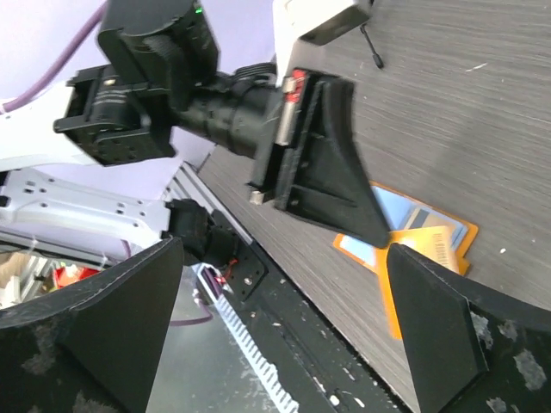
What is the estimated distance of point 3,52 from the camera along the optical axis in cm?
60.0

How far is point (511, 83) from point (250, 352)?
1.626 feet

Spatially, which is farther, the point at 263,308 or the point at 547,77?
the point at 263,308

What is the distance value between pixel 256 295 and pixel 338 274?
0.15 m

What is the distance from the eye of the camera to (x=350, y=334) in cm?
45.7

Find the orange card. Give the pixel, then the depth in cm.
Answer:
(430, 240), 24.8 cm

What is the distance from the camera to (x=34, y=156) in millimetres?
338

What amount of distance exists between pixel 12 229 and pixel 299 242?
53.4 cm

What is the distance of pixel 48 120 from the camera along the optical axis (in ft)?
1.02

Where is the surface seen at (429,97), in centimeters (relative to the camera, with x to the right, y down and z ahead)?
(20.9, -14.8, 49.6)

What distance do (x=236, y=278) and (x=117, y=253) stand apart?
31.8 centimetres

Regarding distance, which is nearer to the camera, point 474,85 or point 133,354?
point 133,354

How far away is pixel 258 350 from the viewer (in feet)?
1.77

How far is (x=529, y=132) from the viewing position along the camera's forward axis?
39.5 cm

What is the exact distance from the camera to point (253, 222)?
2.127 feet

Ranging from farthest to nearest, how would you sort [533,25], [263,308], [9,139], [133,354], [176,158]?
[176,158] > [263,308] > [533,25] > [9,139] > [133,354]

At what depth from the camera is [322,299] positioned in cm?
50.1

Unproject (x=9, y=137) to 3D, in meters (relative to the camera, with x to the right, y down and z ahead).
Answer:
(-0.228, -0.059, 0.324)
